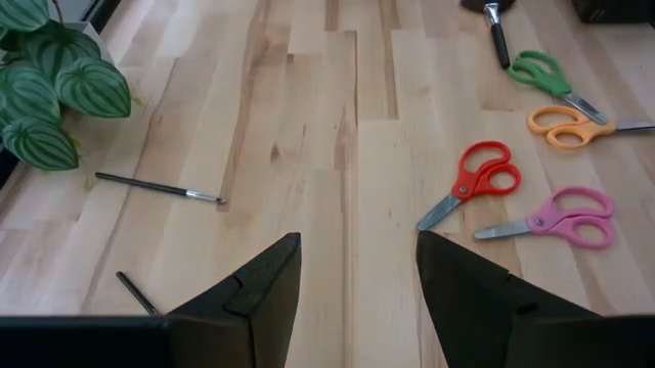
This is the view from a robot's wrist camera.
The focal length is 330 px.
Prompt: In a straight line, how far is the plant at (x=55, y=73) from the fingertips? (Unit: m)
Response: 0.356

